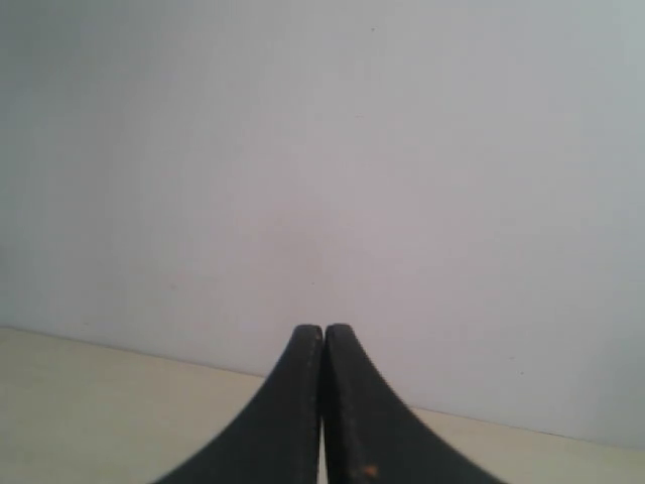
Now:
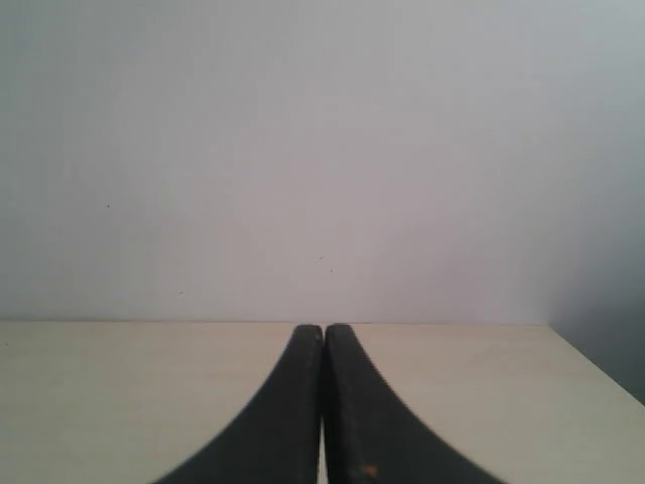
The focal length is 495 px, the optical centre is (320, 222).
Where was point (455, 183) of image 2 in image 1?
out of view
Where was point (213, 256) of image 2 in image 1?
[399, 341]
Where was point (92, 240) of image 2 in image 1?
[297, 312]
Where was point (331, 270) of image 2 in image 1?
[520, 373]
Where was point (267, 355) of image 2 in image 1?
hidden
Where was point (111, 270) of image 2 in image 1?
hidden
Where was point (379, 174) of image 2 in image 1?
[582, 281]
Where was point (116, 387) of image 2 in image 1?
hidden
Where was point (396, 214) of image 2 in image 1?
[600, 324]
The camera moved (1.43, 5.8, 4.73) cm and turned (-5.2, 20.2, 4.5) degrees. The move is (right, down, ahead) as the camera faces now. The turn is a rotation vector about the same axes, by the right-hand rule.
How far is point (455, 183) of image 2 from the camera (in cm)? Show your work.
Match in image 1: out of view, so can't triangulate
Depth ≈ 66.4 cm
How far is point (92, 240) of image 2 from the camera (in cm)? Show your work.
Match in image 1: (297, 312)
Lens distortion: small
Without the rotation = (297, 312) rotated by (5.2, -20.2, -4.5) degrees = (119, 280)
Parallax in y = 280 − 240 = 40 px
Pixels from centre = 280 − 222 = 58 px
Depth = (focal length × move down − pixels from centre × move ahead) / parallax = (495 × 5.8 − 58 × 4.73) / 40 = (2871 − 274.34) / 40 = 2596.66 / 40 = 64.9 cm
